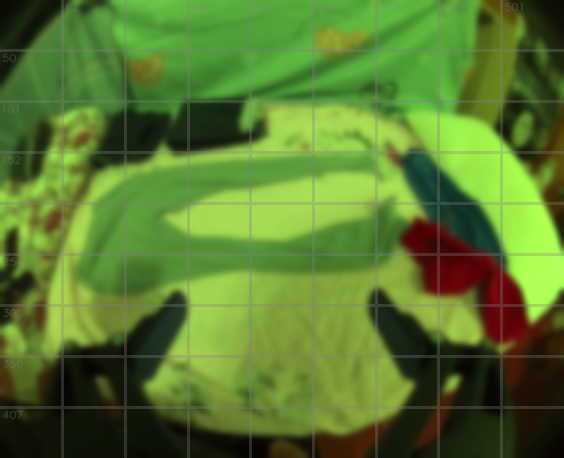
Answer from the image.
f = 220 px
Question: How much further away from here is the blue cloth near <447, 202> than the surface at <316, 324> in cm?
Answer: 12.5cm

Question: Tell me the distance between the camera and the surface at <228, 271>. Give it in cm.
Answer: 33.6cm

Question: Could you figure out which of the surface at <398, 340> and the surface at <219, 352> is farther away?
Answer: The surface at <219, 352>

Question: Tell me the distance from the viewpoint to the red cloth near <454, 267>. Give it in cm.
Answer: 28.4cm

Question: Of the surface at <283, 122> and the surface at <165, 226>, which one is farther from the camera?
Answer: The surface at <283, 122>

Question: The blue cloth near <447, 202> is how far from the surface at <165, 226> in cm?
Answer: 64.3cm

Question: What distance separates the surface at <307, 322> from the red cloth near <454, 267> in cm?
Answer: 27.6cm

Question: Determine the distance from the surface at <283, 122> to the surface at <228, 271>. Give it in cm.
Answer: 43.8cm

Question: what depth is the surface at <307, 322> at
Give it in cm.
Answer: 28.7cm

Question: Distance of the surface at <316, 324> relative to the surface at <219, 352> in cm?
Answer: 14.4cm

